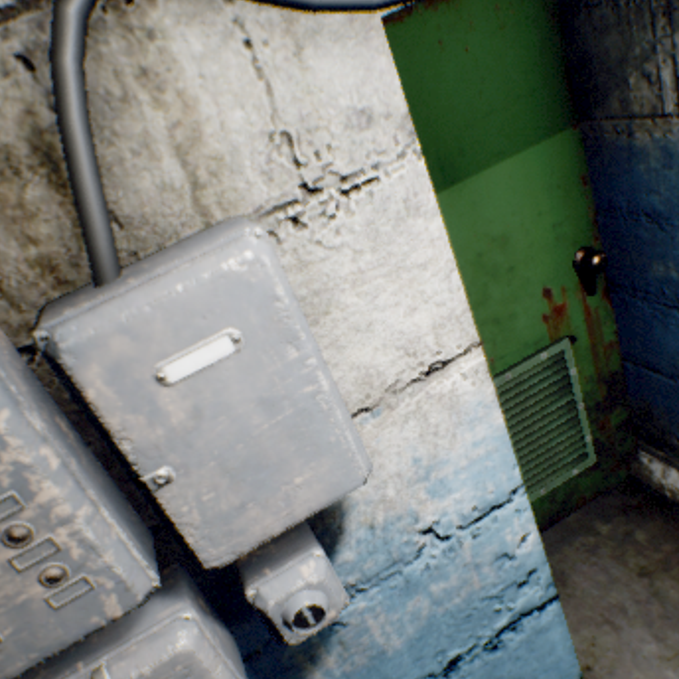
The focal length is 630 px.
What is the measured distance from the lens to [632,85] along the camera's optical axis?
1988 mm

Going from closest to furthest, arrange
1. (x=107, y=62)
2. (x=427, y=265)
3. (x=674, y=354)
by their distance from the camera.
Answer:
1. (x=107, y=62)
2. (x=427, y=265)
3. (x=674, y=354)

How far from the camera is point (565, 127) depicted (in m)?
2.23

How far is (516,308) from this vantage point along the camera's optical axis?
93.1 inches

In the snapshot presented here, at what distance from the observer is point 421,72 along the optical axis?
2023 millimetres

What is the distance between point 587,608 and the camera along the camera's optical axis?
2.31 meters

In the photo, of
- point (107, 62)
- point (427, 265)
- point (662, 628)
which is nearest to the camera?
point (107, 62)

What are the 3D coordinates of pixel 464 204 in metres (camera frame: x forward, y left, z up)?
(2.18, -0.43, 0.44)

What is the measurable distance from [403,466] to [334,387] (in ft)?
1.07

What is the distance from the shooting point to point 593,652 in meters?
2.14

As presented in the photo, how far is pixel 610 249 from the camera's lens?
7.90ft

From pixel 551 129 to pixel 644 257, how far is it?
56 cm

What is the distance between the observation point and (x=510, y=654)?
1347 mm

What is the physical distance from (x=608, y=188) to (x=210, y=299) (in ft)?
6.39

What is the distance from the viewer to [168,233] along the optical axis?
887 mm

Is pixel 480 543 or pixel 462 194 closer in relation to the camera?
pixel 480 543

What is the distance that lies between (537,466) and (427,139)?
1395mm

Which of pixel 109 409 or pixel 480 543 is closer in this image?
pixel 109 409

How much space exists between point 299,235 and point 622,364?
2110 mm

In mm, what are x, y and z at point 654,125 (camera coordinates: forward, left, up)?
(1971, -970, 645)

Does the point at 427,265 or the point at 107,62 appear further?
the point at 427,265

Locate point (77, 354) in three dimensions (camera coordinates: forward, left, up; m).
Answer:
(0.72, 0.29, -0.02)

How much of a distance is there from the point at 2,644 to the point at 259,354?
485 millimetres
